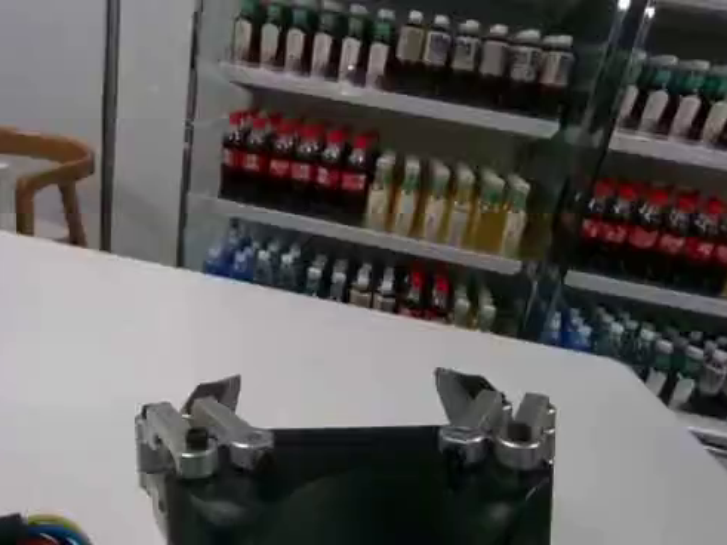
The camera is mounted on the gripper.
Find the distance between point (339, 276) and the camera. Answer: That's 1.41m.
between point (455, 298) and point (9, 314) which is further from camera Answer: Farther: point (455, 298)
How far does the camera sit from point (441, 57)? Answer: Roughly 1.27m.
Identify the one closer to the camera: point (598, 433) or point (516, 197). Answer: That's point (598, 433).
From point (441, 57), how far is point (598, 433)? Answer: About 1.05m, straight-line.
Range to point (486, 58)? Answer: Somewhere near 1.25m.
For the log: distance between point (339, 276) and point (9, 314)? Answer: Somewhere around 0.99m.
